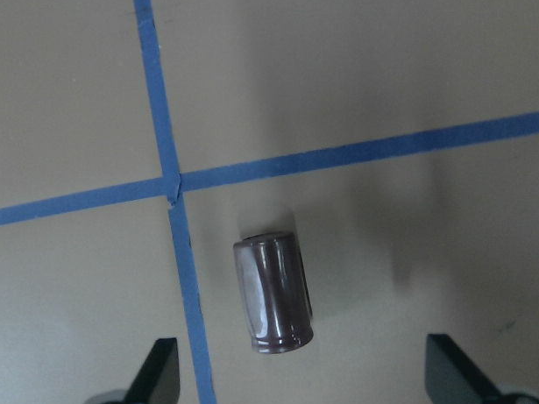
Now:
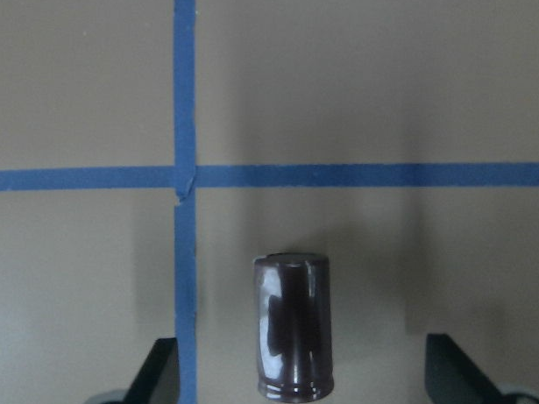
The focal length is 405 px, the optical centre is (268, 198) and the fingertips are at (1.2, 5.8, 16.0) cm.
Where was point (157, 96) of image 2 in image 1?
[139, 122]
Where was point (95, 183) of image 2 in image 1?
[103, 201]
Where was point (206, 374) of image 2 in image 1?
[215, 343]
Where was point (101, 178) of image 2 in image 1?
[106, 196]
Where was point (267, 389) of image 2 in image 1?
[259, 345]
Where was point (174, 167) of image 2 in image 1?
[163, 178]
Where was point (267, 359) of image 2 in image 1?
[255, 322]
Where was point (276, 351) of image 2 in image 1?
[260, 314]
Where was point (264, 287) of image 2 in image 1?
[243, 264]
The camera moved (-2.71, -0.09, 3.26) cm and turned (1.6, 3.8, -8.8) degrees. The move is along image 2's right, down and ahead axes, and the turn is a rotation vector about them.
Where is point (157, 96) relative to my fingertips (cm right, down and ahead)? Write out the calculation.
In image 1: (139, 122)
Lens distortion: small
Without the rotation = (139, 122) rotated by (-1.6, -3.8, 8.8) degrees = (122, 111)
Disparity in x = 122 − 157 = -35 px
Pixels from centre = 122 − 268 = -146 px
Depth = (focal length × move right − pixels from centre × move ahead) / disparity = (405 × (-2.71) − (-146) × 3.26) / (-35) = (-1097.55 − (-475.96)) / (-35) = -621.59 / (-35) = 17.8 cm
Right of the camera = (x − centre x) × depth / focal length = (157 − 268) × 17.8 / 405 = -4.9 cm
Down from the camera = (y − centre y) × depth / focal length = (96 − 198) × 17.8 / 405 = -4.5 cm
Offset = (right, down, depth) − fingertips = (-4.9, -4.5, 17.8) − (1.2, 5.8, 16.0) = (-6.1, -10.3, 1.8) cm
Between the fingers? no
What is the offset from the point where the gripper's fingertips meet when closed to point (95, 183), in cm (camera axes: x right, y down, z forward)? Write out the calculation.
In image 1: (103, 201)
Lens distortion: small, but the point shifts too little to triangulate reliably
Estimated depth ≈ 18.3 cm
Right of the camera = (x − centre x) × depth / focal length = (95 − 268) × 18.3 / 405 = -7.8 cm
Down from the camera = (y − centre y) × depth / focal length = (183 − 198) × 18.3 / 405 = -0.7 cm
Offset = (right, down, depth) − fingertips = (-7.8, -0.7, 18.3) − (1.2, 5.8, 16.0) = (-9.0, -6.5, 2.3) cm
Between the fingers? no
